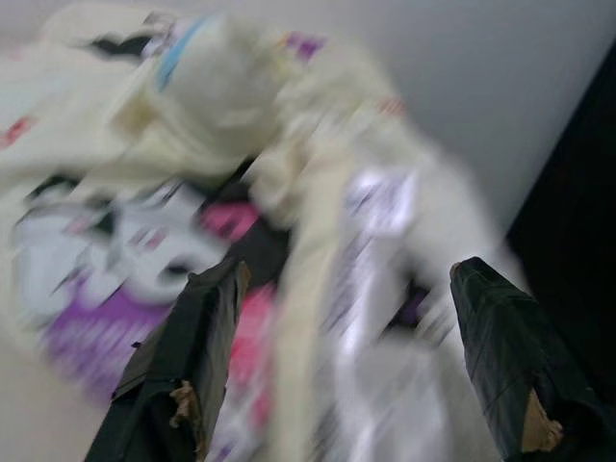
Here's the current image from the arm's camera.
what's the real distance the point at (380, 335) to the point at (40, 287)
(Unit: millimetres) Roughly is fine.
Around 203mm.
What's the depth to the point at (172, 347)? (Unit: millimetres) Roughly is fine.
Around 70mm.
what depth is the point at (565, 168) at
(Unit: millimetres) Roughly is fine.
Around 840mm.
What's the length of the vector from the point at (161, 250) to the point at (172, 347)? (Unit: millimetres) Roughly is fine.
Around 182mm.
Estimate how far from the lens the point at (380, 335) is. (Unit: millimetres) Roughly is fine.
Around 155mm.
Report the point-to-point distance between the point at (565, 168) and the point at (172, 393). (Unit: millimetres) Roughly is fine.
Around 980mm.
Where along the depth axis is the point at (42, 195), counting from the camera? (Unit: millimetres) Roughly is fine.
Around 264mm.
What's the distance from my viewpoint to the point at (40, 287)? (Unit: millimetres) Roughly is fine.
Around 231mm.
